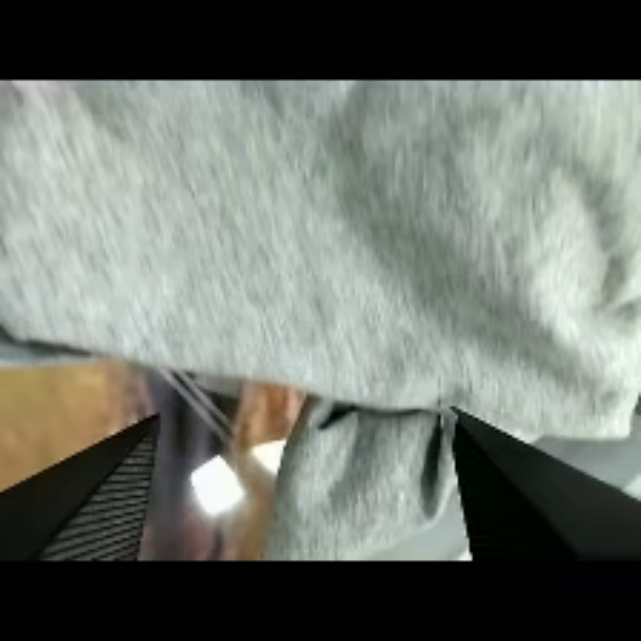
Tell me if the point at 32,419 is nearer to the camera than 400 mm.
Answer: yes
